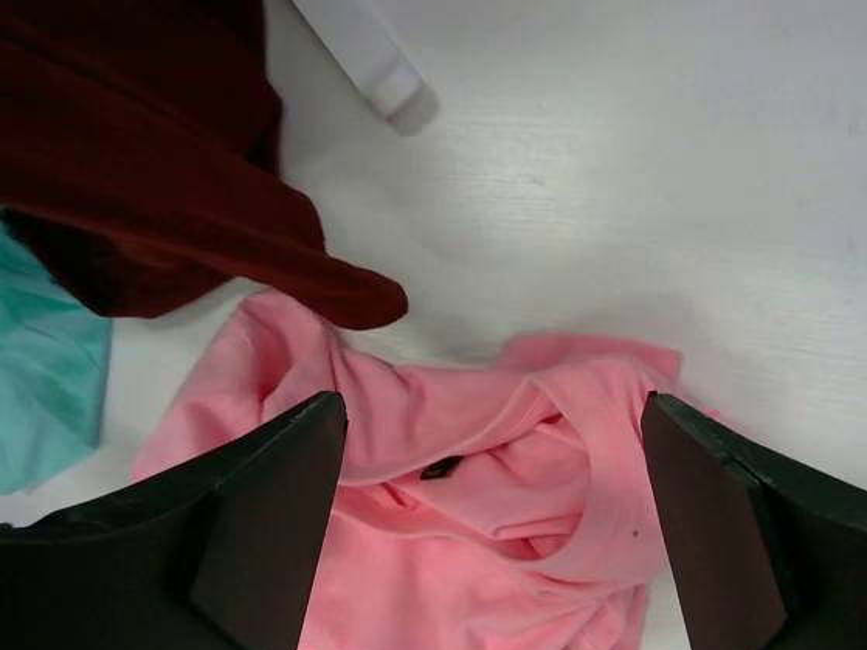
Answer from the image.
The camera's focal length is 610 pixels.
lateral gap to the maroon hem near (203, 214)	9 cm left
gripper advance to level with the maroon hem near (203, 214)	6 cm
